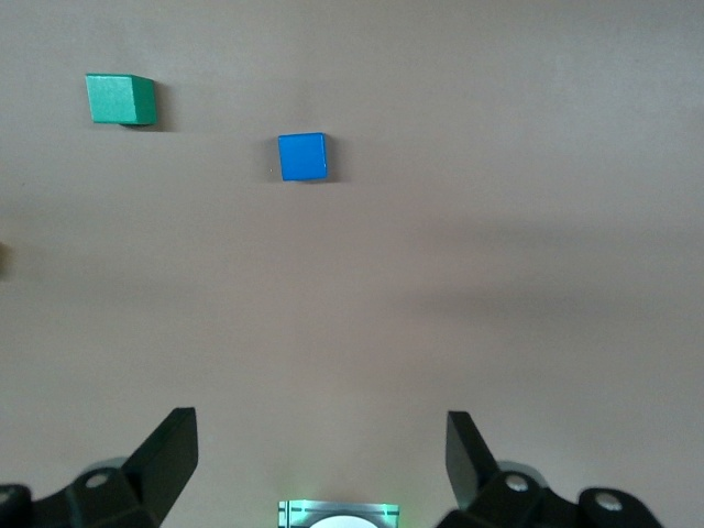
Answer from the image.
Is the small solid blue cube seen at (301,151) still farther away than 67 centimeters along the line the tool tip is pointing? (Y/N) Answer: N
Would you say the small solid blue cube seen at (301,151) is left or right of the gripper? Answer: Left
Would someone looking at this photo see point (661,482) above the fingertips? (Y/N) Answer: N
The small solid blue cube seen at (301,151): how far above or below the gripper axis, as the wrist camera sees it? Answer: 14.9 centimeters up
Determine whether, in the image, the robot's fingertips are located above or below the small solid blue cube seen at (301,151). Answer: Below
